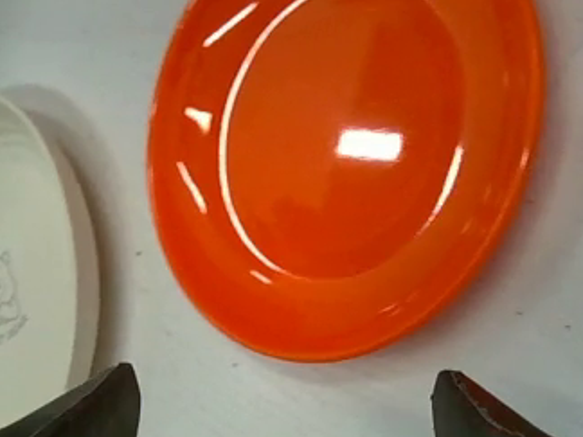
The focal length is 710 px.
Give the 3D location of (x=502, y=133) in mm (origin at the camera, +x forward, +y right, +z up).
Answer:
(195, 58, 23)

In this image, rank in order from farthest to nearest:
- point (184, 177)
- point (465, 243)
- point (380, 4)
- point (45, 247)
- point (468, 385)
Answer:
1. point (45, 247)
2. point (184, 177)
3. point (380, 4)
4. point (465, 243)
5. point (468, 385)

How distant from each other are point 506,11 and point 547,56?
0.057 ft

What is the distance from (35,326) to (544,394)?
24.7 centimetres

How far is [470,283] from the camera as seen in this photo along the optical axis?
20.5 centimetres

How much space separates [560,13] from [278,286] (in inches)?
4.74

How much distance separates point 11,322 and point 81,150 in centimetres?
9.6

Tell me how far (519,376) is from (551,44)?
0.093 meters

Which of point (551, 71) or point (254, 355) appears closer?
point (551, 71)

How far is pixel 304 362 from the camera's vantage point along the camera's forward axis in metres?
0.219

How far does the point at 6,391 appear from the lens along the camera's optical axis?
34.7cm

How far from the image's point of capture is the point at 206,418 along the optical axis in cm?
26.5

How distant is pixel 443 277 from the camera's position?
0.196 m

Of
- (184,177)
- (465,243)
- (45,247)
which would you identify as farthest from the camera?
(45,247)

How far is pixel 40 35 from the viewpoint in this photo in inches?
14.44

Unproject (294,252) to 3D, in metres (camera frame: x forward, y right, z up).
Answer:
(0.244, 0.001, -0.012)

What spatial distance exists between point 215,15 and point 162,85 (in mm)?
33

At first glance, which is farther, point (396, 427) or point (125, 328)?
point (125, 328)

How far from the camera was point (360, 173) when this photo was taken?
231mm

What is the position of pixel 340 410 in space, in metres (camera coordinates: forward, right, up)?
(0.227, 0.016, -0.064)

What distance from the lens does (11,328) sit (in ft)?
1.154

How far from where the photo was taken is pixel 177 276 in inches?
10.13

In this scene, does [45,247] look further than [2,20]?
No
